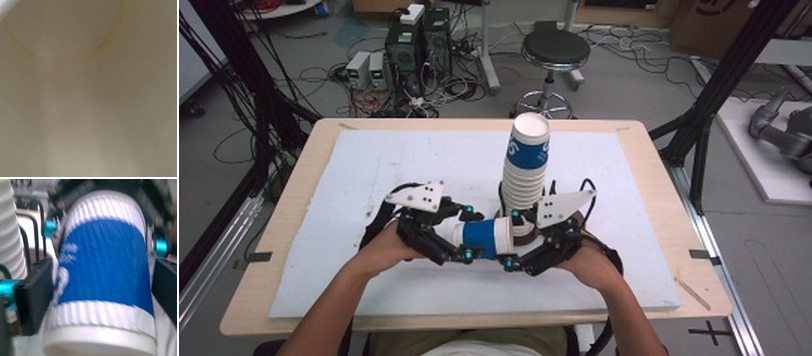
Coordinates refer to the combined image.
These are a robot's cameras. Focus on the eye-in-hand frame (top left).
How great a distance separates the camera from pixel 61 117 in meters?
0.128

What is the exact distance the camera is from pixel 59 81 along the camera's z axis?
14.2 cm

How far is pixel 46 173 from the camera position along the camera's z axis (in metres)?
0.103

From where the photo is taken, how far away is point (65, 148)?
0.117 m

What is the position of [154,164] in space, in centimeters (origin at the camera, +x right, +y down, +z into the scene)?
(2.2, 2.6, 10.6)

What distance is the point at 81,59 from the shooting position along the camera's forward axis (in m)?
0.153

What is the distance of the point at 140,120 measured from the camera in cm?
11.9

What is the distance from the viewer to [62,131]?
0.123 meters

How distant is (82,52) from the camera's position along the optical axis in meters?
0.155

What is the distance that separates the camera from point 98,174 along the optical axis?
10.9cm
